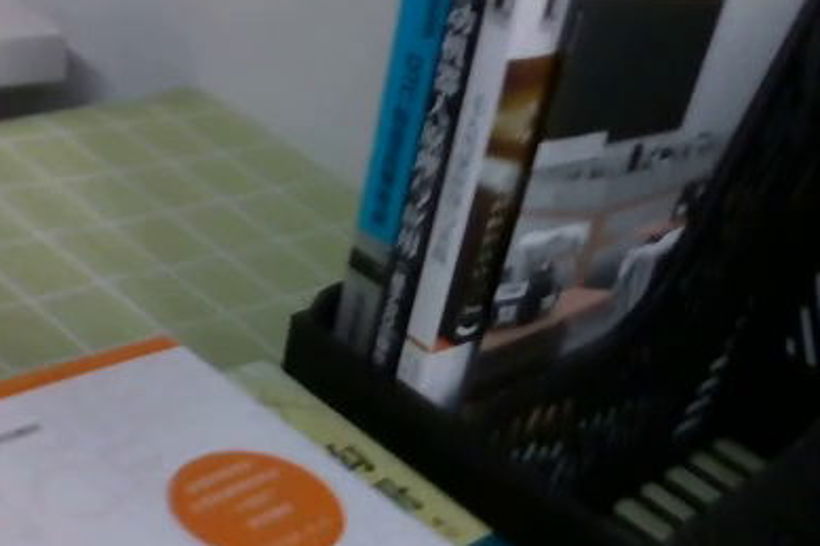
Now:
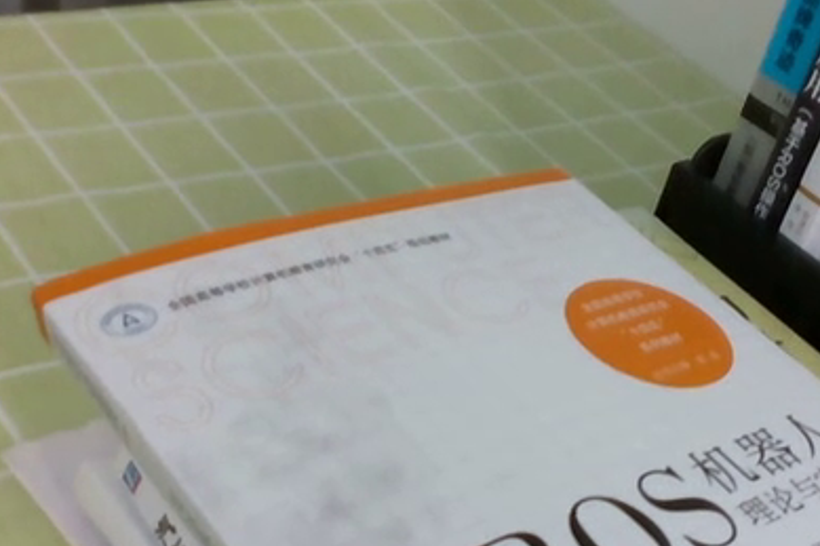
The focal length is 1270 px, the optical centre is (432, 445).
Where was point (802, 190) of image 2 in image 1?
[409, 339]
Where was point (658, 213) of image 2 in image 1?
[285, 364]
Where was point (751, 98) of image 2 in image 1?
[356, 250]
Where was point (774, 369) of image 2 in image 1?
[387, 527]
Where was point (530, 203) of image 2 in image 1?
[137, 376]
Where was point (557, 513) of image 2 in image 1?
out of view
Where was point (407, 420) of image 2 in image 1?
out of view
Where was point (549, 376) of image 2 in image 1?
out of view
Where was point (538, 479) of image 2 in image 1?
out of view
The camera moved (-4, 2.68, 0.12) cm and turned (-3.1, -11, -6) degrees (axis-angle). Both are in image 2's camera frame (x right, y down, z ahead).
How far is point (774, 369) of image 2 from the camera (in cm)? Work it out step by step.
In image 1: (387, 527)
Lens distortion: small
Corrected for the turn = (387, 527) rotated by (3.1, 11, 6) degrees = (627, 466)
Disparity in x = 627 - 774 = -147 px
Pixels from centre = 627 - 432 = 195 px
Depth = (focal length * move right - pixels from centre * move ahead) / disparity = (1270 * (-4) - 195 * 0.12) / (-147) = (-5080 - 23.4) / (-147) = -5103.4 / (-147) = 34.7 cm
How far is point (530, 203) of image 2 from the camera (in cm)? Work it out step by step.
In image 1: (137, 376)
Lens distortion: small
Corrected for the turn = (137, 376) rotated by (3.1, 11, 6) degrees = (397, 292)
Disparity in x = 397 - 530 = -133 px
Pixels from centre = 397 - 432 = -35 px
Depth = (focal length * move right - pixels from centre * move ahead) / disparity = (1270 * (-4) - (-35) * 0.12) / (-133) = (-5080 - (-4.2)) / (-133) = -5075.8 / (-133) = 38.2 cm
